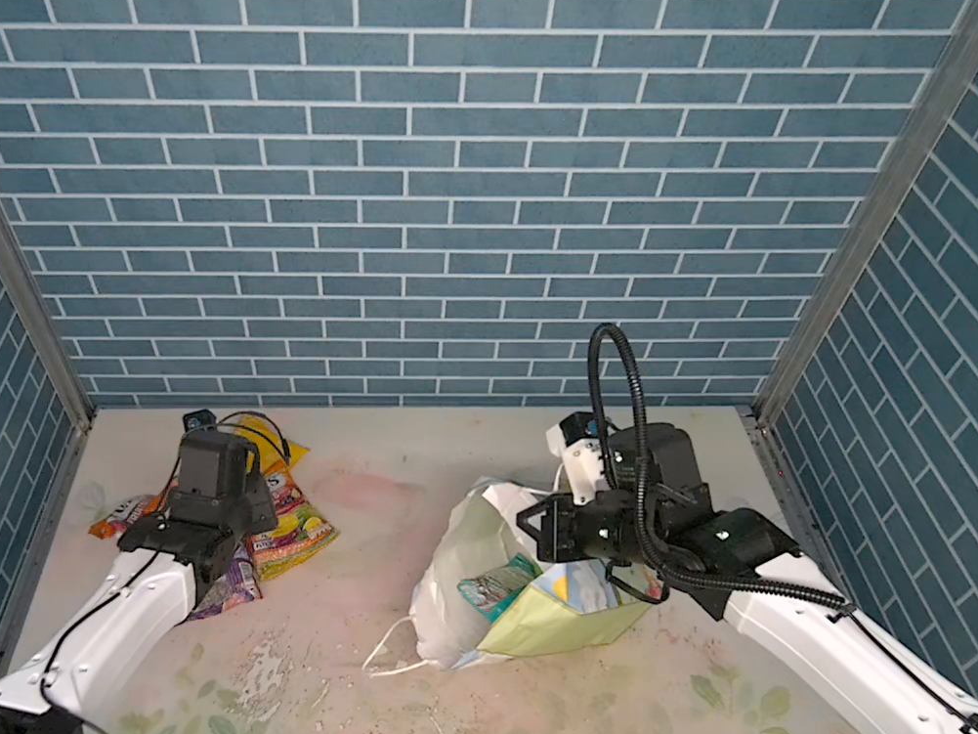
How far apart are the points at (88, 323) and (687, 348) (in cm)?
97.1
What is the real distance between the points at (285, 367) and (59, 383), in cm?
38.6
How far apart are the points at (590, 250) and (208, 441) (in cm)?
66.8
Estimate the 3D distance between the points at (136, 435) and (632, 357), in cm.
92.3
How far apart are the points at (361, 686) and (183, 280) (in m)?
0.651
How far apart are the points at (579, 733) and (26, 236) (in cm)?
101.6
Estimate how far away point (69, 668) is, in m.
0.481
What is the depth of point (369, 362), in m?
1.218
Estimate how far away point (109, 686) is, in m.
0.511
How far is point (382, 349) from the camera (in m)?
1.189
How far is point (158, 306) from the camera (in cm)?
112.4
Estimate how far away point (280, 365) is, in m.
1.216
